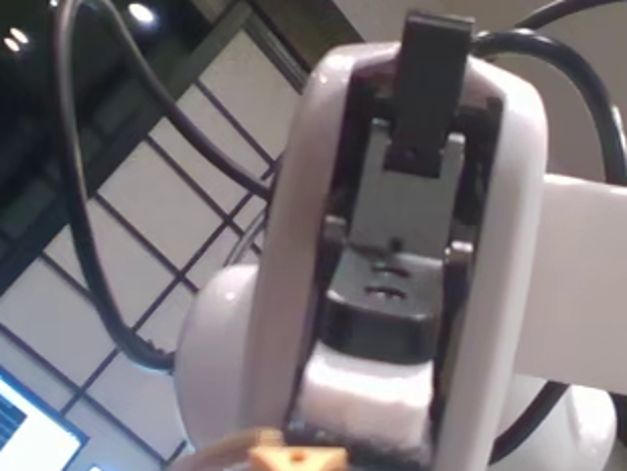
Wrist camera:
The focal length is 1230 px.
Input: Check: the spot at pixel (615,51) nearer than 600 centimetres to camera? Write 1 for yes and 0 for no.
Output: 1
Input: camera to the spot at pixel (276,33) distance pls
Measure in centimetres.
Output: Looks like 369.0 centimetres.
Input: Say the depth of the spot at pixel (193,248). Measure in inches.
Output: It's about 150.6 inches away.
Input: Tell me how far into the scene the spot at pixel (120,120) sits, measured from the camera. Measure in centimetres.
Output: It's about 358.5 centimetres away.
